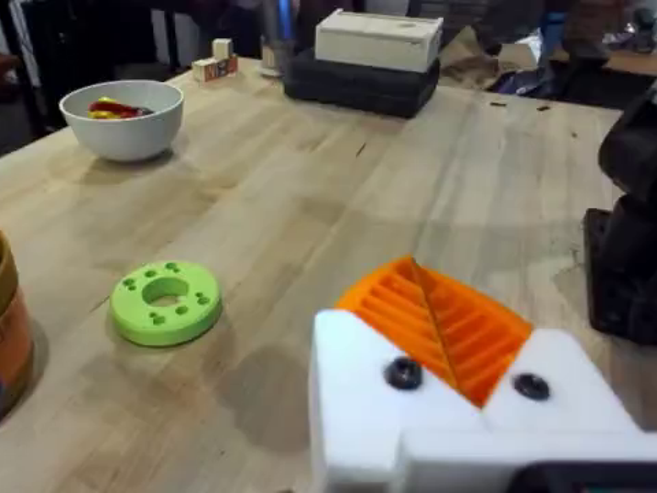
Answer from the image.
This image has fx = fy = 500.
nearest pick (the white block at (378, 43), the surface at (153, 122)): The surface at (153, 122)
